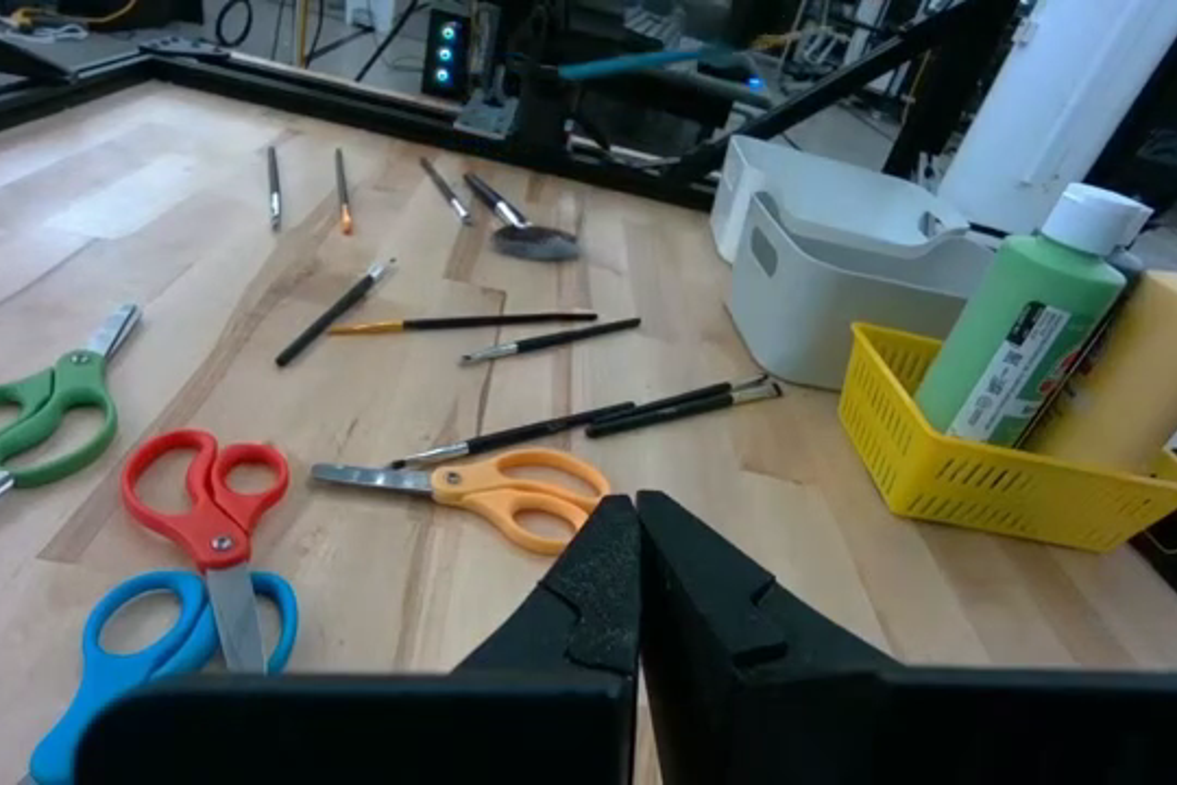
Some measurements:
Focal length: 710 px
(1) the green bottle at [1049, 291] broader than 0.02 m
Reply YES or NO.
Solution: YES
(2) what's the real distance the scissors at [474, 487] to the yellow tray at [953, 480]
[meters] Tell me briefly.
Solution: My estimate is 0.224 m.
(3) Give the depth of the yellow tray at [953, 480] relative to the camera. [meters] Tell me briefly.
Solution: Somewhere near 0.330 m.
